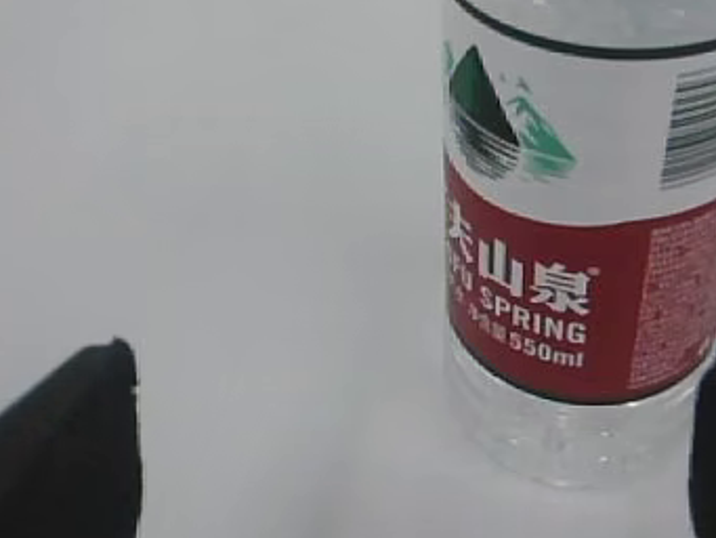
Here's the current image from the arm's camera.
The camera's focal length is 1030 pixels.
Query: how much further back is the surface at column 194, row 356 compared to the surface at column 326, row 530
Use inches.
Result: 1.6 in
Query: how much further back is the surface at column 156, row 87 compared to the surface at column 284, row 379
Use inches.
Result: 3.9 in
Query: how much further back is the surface at column 250, row 15 compared to the surface at column 334, row 246
Use inches.
Result: 3.8 in
